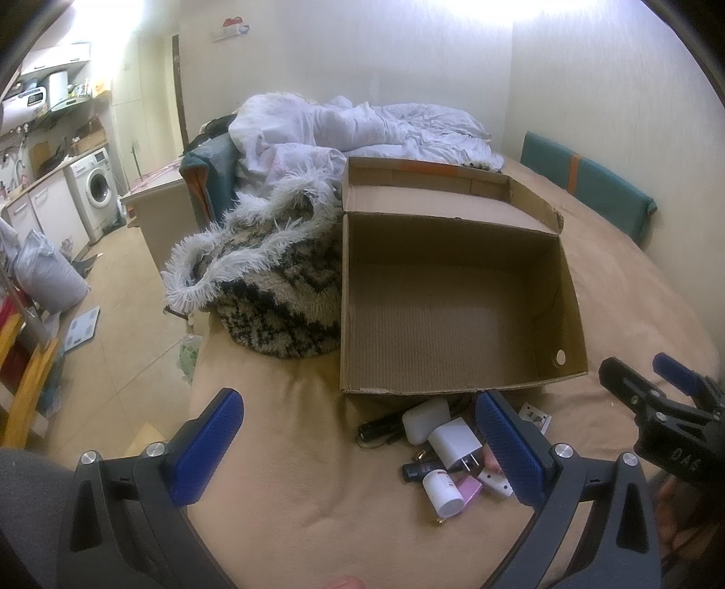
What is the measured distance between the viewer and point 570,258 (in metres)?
0.556

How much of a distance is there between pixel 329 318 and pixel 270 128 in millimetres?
497

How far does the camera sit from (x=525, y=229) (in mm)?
292

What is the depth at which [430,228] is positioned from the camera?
303 mm

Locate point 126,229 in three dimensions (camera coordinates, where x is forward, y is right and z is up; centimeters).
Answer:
(180.5, -212.0, 71.4)

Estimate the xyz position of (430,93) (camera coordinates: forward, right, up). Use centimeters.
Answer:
(131.4, 43.6, 133.1)

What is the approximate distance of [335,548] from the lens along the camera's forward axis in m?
0.185

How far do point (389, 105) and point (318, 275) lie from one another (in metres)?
1.575

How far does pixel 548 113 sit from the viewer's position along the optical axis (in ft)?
3.408

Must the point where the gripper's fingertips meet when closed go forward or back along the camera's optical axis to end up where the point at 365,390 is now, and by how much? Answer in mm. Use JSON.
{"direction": "forward", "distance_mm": 100}

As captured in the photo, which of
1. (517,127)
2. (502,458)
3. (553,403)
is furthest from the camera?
(517,127)

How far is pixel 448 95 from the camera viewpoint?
1.322 m

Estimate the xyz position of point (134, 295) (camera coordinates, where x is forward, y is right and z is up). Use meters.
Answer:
(1.175, -1.243, 0.071)

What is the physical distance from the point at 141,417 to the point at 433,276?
1.051 meters

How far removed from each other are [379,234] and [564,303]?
253mm

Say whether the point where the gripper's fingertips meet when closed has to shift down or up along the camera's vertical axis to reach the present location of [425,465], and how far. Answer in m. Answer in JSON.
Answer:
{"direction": "down", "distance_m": 0.123}

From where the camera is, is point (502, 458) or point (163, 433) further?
point (163, 433)

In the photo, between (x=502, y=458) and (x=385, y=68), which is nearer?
(x=502, y=458)

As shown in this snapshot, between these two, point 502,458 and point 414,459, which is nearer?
point 502,458

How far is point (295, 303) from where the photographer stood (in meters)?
0.327

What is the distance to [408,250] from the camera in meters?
0.347

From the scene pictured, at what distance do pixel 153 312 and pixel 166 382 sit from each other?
0.449m

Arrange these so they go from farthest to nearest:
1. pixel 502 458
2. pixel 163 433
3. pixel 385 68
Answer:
1. pixel 385 68
2. pixel 163 433
3. pixel 502 458

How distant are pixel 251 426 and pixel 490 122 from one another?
6.807 feet

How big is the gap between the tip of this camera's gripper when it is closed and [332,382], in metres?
0.199

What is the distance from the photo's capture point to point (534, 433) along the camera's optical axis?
71mm

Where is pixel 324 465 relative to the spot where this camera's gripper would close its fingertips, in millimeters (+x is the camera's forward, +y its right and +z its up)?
(117, -36, -123)
